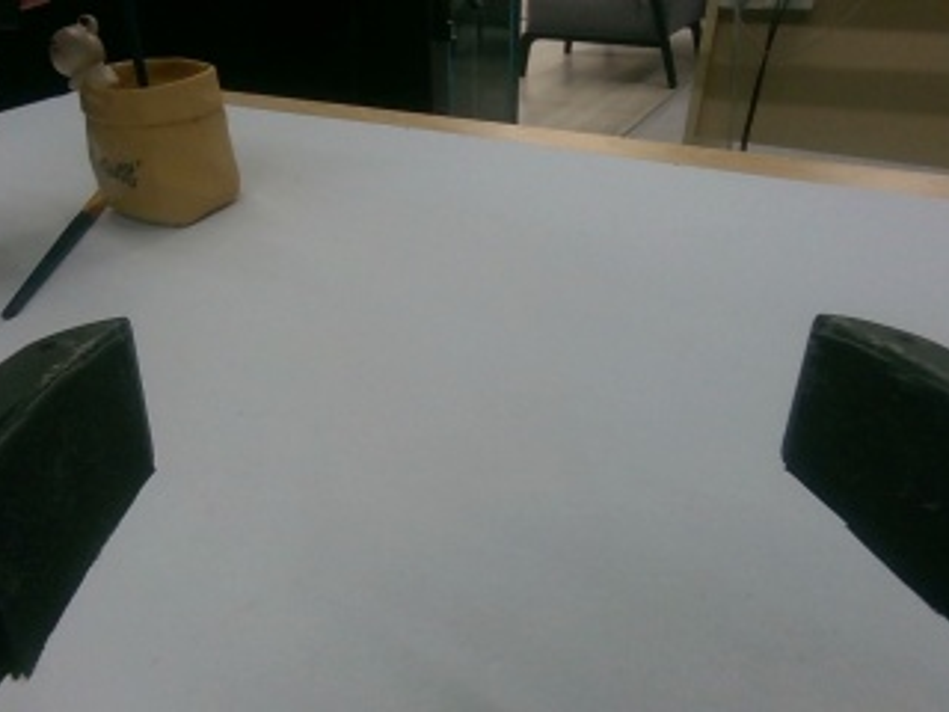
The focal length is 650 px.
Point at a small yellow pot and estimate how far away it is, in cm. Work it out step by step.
Pixel: (158, 140)
Edge pixels: (89, 156), (226, 129)
Span in pixels = √((226 − 89)² + (156 − 129)²) = 140 px
Actual span ≈ 7.9 cm
Depth = focal length × actual span / span in pixels = 650 × 7.9 / 140 = 36.7 cm
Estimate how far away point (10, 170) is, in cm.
47.6
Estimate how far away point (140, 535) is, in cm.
19.2
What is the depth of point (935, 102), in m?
1.23
